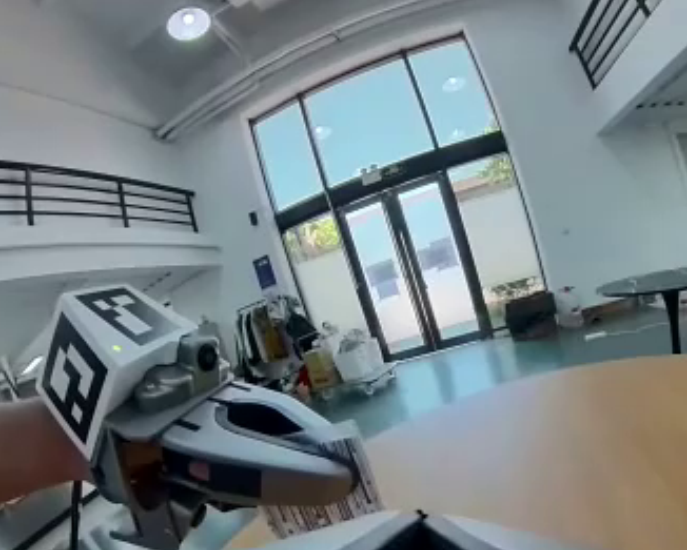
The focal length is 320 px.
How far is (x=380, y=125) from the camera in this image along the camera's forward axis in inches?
170.42

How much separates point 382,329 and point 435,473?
4.079 meters

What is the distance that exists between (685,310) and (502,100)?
3391 mm

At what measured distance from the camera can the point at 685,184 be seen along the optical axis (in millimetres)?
2650

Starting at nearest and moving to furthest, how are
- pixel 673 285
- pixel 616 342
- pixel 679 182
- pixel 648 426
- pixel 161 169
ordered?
pixel 648 426 → pixel 673 285 → pixel 616 342 → pixel 679 182 → pixel 161 169

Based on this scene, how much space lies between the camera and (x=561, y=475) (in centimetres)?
23.5

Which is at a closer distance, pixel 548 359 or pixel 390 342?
pixel 548 359

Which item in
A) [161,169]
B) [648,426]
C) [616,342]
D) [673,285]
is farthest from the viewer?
[161,169]

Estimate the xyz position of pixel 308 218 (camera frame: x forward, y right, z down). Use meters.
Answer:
(4.675, -0.492, -0.800)

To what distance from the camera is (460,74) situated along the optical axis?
155.02 inches

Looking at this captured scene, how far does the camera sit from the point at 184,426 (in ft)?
0.508

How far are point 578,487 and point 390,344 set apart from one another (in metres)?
4.221

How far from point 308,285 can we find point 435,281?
1802 mm

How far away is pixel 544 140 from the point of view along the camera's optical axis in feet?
11.103

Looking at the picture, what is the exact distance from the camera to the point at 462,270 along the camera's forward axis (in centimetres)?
398.4

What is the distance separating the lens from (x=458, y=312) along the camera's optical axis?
13.140 ft

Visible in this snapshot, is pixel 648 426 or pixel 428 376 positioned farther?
pixel 428 376

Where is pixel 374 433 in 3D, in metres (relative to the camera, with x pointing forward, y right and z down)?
(2.312, 0.204, 1.246)

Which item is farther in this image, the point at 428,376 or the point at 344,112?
the point at 344,112

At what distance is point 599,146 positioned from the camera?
3114mm

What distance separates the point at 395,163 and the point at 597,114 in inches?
102.54

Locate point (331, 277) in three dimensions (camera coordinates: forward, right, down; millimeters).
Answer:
(4597, -165, 27)

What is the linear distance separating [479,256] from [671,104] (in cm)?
329.2
